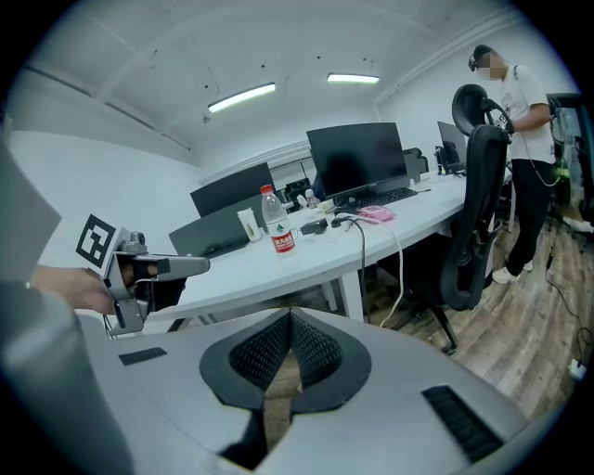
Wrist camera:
Prompt: between point column 292, row 294 and point column 303, row 167 which is further from camera
Response: point column 303, row 167

Prompt: More than 0.2 metres between the camera and point column 316, row 259?
Response: yep

Prompt: Can you see whether point column 282, row 106 or point column 359, row 309 is farther from the camera?
Response: point column 282, row 106

Prompt: I'd like the distance from the camera to point column 255, row 228.
Response: 0.776 metres

Prompt: Checking: how far is point column 291, row 242 from my camera right now?
Response: 0.407 metres

